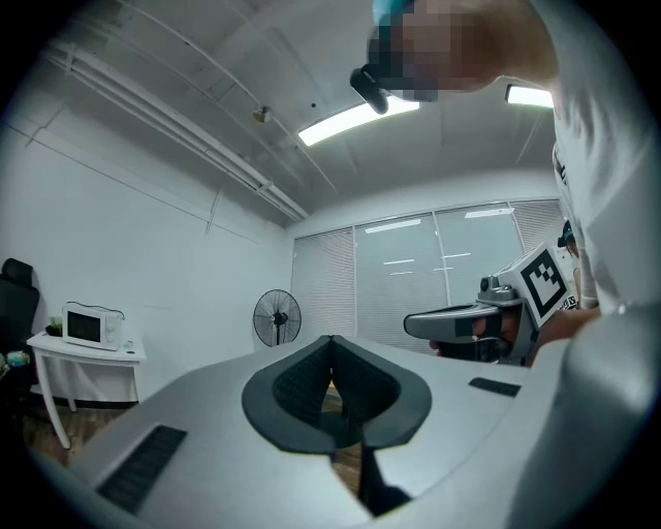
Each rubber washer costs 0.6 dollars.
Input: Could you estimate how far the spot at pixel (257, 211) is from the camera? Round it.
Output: The camera is 2.5 m from the spot at pixel (257, 211).
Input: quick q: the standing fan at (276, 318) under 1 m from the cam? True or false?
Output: False.
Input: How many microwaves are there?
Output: Just one
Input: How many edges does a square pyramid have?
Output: Eight edges
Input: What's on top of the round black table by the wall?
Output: The table is white and not round; a microwave is on it
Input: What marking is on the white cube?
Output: It has a black and white square marker pattern, like a blocky code.
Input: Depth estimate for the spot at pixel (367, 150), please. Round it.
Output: Roughly 2.4 m.
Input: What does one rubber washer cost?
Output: 0.6 dollars
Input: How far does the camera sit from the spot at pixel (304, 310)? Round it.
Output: Depth: 2.4 m.
